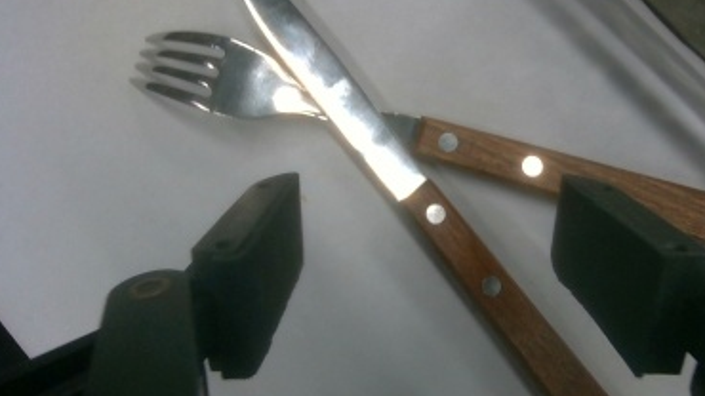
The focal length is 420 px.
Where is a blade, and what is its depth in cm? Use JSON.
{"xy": [313, 63], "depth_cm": 13.8}
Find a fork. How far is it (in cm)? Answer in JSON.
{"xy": [212, 71], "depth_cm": 13.2}
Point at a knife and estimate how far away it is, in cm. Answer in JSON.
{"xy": [561, 376], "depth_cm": 12.2}
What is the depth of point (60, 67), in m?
0.152
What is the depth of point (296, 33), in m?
0.140
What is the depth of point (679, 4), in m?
0.124
